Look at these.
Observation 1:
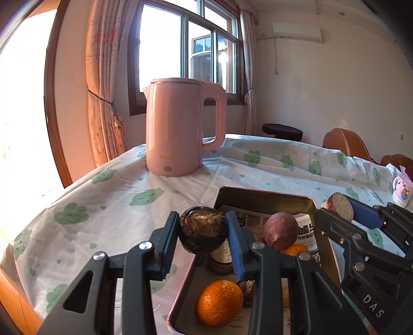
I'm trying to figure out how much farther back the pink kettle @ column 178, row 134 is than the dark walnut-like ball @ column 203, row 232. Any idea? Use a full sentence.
The depth offset of the pink kettle @ column 178, row 134 relative to the dark walnut-like ball @ column 203, row 232 is 223 mm.
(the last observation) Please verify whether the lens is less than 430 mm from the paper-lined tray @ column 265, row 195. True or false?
true
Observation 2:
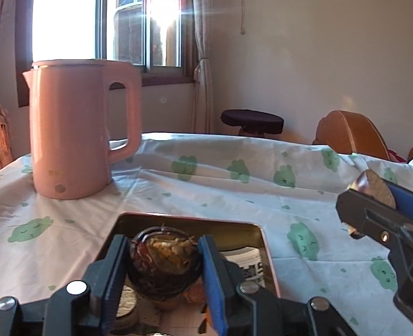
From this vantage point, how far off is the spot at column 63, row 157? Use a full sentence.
The camera sees the spot at column 63, row 157 at a depth of 310 mm.
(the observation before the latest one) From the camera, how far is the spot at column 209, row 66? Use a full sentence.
The spot at column 209, row 66 is at a depth of 1507 mm.
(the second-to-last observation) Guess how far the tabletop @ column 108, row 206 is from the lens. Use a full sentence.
The distance from the camera to the tabletop @ column 108, row 206 is 242 mm.
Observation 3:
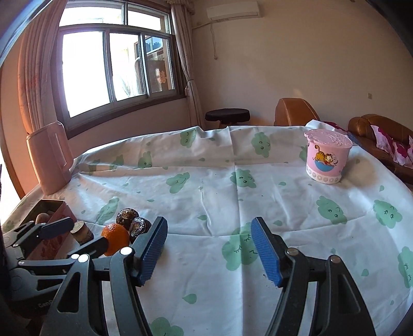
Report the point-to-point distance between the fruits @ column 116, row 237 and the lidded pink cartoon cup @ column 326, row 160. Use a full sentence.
distance from the fruits @ column 116, row 237 to the lidded pink cartoon cup @ column 326, row 160 is roughly 340 mm
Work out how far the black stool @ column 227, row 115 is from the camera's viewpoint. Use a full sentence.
The distance between the lens and the black stool @ column 227, row 115 is 1844 mm.
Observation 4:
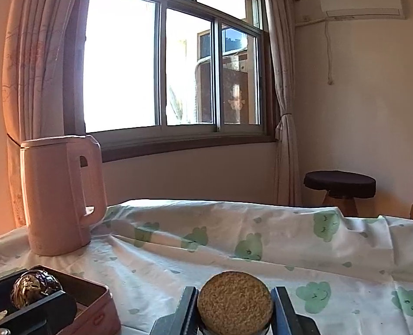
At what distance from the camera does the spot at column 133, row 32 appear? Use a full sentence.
The scene depth at the spot at column 133, row 32 is 1434 mm.
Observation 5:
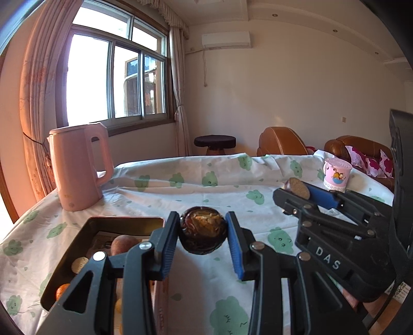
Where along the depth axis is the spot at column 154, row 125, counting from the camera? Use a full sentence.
From where the picture was taken, the spot at column 154, row 125 is about 1850 mm away.
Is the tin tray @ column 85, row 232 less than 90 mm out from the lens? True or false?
false
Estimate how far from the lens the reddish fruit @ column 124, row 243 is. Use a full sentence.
In this image, the depth of the reddish fruit @ column 124, row 243 is roughly 177 mm.
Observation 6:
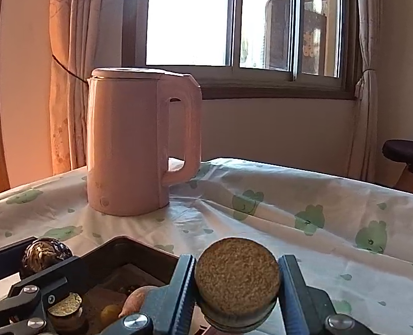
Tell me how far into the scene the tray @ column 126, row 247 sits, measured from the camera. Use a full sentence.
Looking through the camera, the tray @ column 126, row 247 is about 307 mm away.
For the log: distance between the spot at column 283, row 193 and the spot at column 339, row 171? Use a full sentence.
The distance of the spot at column 283, row 193 from the spot at column 339, row 171 is about 2022 mm.
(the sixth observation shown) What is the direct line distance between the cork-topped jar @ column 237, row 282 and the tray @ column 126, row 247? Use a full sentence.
The actual distance between the cork-topped jar @ column 237, row 282 and the tray @ column 126, row 247 is close to 232 mm.
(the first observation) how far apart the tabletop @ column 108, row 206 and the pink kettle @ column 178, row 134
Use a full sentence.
The 3D distance between the tabletop @ column 108, row 206 and the pink kettle @ column 178, row 134 comes to 200 mm.
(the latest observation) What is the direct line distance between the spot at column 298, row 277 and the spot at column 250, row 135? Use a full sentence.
The distance of the spot at column 298, row 277 from the spot at column 250, row 135 is about 1540 mm.
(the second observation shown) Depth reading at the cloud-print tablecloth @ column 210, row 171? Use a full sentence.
The cloud-print tablecloth @ column 210, row 171 lies at roughly 420 mm from the camera.
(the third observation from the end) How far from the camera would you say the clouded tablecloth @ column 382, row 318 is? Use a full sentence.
Looking through the camera, the clouded tablecloth @ column 382, row 318 is about 207 mm away.
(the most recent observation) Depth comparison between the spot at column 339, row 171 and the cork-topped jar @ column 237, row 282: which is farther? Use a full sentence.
Between the spot at column 339, row 171 and the cork-topped jar @ column 237, row 282, the object deeper in the scene is the spot at column 339, row 171.
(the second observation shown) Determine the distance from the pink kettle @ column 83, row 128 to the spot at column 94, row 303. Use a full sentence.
The vector from the pink kettle @ column 83, row 128 to the spot at column 94, row 303 has a length of 310 mm.
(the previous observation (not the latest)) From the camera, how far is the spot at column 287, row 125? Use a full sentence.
The estimated depth of the spot at column 287, row 125 from the camera is 2169 mm.
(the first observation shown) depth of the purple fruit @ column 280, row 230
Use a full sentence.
The camera is separated from the purple fruit @ column 280, row 230 by 152 mm.
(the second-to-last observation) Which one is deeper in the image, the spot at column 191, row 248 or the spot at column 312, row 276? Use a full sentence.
Between the spot at column 191, row 248 and the spot at column 312, row 276, the one that lies farther from the camera is the spot at column 191, row 248.
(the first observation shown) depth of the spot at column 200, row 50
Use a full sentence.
The distance between the camera and the spot at column 200, row 50 comes out to 1318 mm.
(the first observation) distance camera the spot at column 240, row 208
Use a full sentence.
Looking through the camera, the spot at column 240, row 208 is about 241 mm away.
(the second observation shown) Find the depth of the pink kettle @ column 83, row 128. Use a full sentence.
Along the camera's viewing axis, the pink kettle @ column 83, row 128 is 318 mm out.
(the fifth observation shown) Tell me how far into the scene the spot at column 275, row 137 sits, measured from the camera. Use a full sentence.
The distance between the camera and the spot at column 275, row 137 comes out to 1365 mm.
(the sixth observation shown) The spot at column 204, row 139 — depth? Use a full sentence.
Seen from the camera, the spot at column 204, row 139 lies at a depth of 1439 mm.
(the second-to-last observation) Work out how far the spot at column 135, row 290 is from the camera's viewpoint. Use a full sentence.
The camera sees the spot at column 135, row 290 at a depth of 46 mm.
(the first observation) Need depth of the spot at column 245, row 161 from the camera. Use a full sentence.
The spot at column 245, row 161 is at a depth of 387 mm.
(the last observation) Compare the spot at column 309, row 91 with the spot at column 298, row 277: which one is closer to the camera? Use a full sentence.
Of the two, the spot at column 309, row 91 and the spot at column 298, row 277, the one nearest the camera is the spot at column 298, row 277.
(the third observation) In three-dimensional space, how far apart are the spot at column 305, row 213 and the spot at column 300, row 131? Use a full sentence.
Going straight from the spot at column 305, row 213 to the spot at column 300, row 131 covers 246 mm.
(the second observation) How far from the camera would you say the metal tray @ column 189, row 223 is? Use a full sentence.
The camera is separated from the metal tray @ column 189, row 223 by 242 mm.
